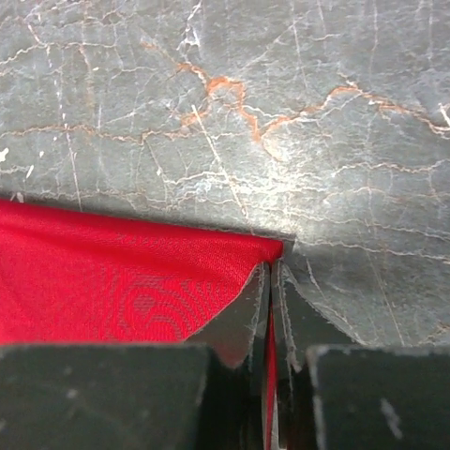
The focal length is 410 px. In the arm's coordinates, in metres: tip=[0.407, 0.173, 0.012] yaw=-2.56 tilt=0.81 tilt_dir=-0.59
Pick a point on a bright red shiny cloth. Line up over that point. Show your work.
Bright red shiny cloth: pixel (37, 274)
Spot straight below the gripper: (277, 268)
Offset right in the image: about -0.133 m
Offset up in the image: about -0.017 m
Image right, in the arm's axes = (cos(yaw), sin(yaw)) = (cos(-2.56), sin(-2.56)) = (-0.836, -0.549)
Image up, in the arm's axes = (-sin(yaw), cos(yaw)) = (0.549, -0.836)
Move = offset right * image right + offset up * image up = -0.133 * (-0.836, -0.549) + (-0.017) * (0.549, -0.836) = (0.102, 0.087) m
Goal = tip + move = (0.407, 0.173) + (0.102, 0.087) = (0.509, 0.260) m
Distance to move = sqrt(0.102^2 + 0.087^2) = 0.134 m
Lined up before moving (within 0.02 m)? 0.134 >= 0.02, so no
